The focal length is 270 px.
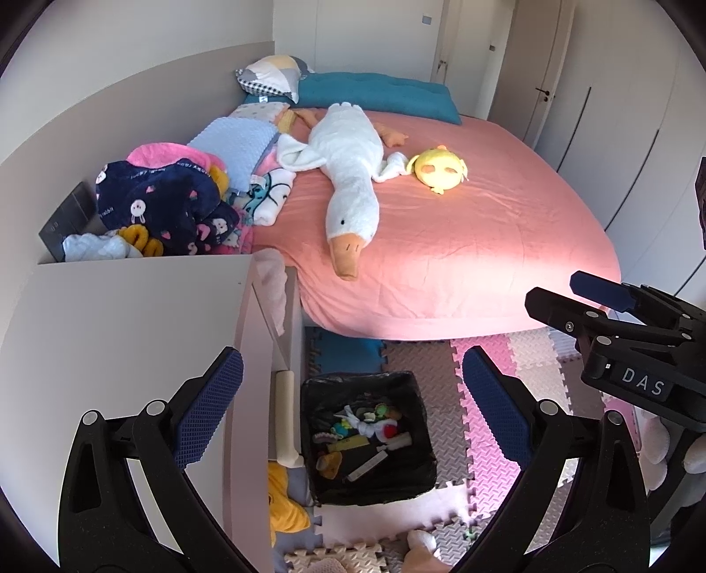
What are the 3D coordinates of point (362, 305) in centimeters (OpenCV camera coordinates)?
(2.3, 7.3, 79.9)

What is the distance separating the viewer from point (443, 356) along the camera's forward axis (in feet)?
3.262

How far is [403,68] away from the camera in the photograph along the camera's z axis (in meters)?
2.053

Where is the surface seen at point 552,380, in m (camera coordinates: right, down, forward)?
(0.898, 0.451, 0.929)

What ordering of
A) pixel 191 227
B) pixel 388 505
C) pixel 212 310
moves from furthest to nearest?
pixel 388 505
pixel 191 227
pixel 212 310

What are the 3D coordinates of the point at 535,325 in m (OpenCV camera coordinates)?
(0.806, 0.200, 1.006)

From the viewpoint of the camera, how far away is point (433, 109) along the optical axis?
1.459 meters

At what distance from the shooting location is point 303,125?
3.931ft

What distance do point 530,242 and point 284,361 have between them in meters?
0.850

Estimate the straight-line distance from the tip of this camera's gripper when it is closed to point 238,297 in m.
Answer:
0.157

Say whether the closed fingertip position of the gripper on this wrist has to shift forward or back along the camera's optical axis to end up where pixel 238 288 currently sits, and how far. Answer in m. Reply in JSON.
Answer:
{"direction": "forward", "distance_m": 0.118}

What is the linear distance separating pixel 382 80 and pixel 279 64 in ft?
2.204

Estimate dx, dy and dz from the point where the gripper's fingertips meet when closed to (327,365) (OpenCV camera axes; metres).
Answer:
(-0.096, 0.275, 0.827)

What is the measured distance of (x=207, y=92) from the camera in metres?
0.865

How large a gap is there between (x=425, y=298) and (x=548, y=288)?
1.608ft

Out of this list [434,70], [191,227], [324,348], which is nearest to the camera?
[191,227]

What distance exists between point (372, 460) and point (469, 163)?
49.91 inches

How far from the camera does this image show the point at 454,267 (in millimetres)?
741

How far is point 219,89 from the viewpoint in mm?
970

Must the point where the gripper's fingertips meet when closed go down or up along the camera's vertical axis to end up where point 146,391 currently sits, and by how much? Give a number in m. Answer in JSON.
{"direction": "down", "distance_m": 0.062}

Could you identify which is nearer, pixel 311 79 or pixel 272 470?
pixel 272 470

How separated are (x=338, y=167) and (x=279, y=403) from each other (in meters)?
0.663

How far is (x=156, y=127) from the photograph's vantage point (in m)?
0.585

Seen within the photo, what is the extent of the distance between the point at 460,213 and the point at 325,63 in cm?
224.8

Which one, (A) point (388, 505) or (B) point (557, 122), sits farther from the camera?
(B) point (557, 122)

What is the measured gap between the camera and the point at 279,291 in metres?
0.596

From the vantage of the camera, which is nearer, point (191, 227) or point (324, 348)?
point (191, 227)
